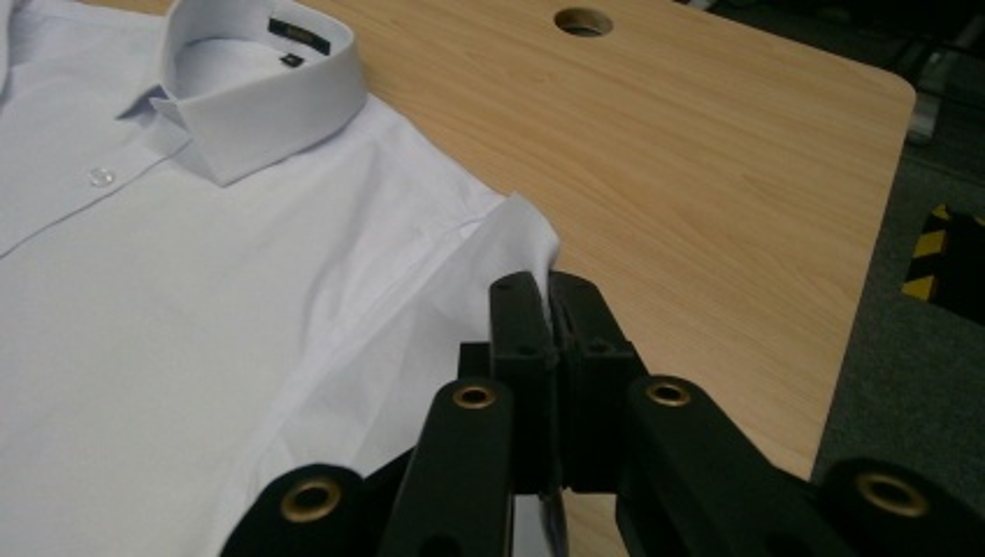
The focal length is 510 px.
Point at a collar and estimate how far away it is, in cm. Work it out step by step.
Pixel: (259, 110)
Endpoints: (157, 52), (340, 127)
Size in the image = sqrt((340 - 157)**2 + (127 - 52)**2) = 198 px
Real size ~ 11.8 cm
Depth = focal length * real size / size in the image = 510 * 11.8 / 198 = 30.4 cm
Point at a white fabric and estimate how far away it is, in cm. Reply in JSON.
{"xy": [238, 319], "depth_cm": 23.5}
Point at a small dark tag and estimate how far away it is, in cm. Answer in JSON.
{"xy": [277, 29], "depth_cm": 36.0}
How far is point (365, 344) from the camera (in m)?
0.229
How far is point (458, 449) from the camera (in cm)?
6.0
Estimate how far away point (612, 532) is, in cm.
19.2
